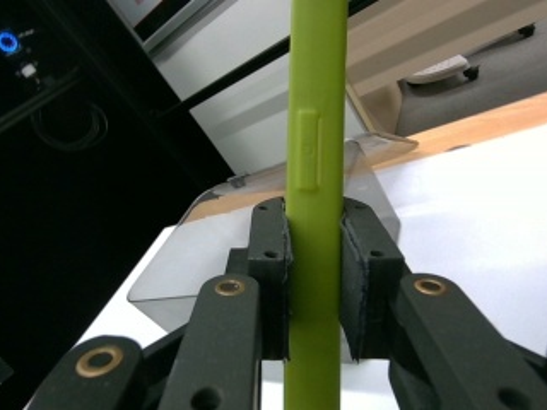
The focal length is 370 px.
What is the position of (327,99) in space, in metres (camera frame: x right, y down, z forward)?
(0.014, -0.027, 0.094)

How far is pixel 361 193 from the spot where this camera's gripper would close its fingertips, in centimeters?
20.1

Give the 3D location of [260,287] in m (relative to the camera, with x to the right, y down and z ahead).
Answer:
(-0.003, 0.017, 0.078)

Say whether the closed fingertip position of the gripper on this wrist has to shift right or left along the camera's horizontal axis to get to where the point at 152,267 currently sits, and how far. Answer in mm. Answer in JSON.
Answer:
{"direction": "left", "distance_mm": 139}

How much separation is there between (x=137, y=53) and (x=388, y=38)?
3.082ft

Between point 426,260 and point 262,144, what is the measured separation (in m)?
1.562

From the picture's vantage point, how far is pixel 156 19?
1.530 m

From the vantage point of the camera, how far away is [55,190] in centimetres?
137.0

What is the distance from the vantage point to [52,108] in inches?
54.71

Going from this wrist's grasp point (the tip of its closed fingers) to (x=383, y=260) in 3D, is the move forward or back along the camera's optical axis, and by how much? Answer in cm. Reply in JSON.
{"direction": "back", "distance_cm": 3.5}

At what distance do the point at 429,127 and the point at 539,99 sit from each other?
1.302 m

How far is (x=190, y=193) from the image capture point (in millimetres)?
1783

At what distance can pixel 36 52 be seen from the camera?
1.340 metres

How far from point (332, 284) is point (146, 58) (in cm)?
153.4

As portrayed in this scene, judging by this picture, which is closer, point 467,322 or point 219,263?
point 467,322

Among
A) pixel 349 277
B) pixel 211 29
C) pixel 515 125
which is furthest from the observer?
pixel 211 29

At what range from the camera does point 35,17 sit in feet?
4.396

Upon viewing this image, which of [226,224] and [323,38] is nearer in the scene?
[323,38]

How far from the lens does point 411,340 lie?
65mm

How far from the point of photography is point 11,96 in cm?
129.3

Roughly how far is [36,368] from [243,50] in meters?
1.380

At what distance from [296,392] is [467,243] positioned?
0.849ft

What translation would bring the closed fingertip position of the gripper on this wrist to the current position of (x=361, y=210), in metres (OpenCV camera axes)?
(0.014, -0.007, -0.012)

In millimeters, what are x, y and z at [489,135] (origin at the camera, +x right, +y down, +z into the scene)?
(249, -80, 423)

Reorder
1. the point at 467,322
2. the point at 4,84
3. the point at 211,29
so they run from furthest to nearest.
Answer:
the point at 211,29, the point at 4,84, the point at 467,322

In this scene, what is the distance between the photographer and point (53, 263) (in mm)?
1334

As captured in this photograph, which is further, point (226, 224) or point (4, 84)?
point (4, 84)
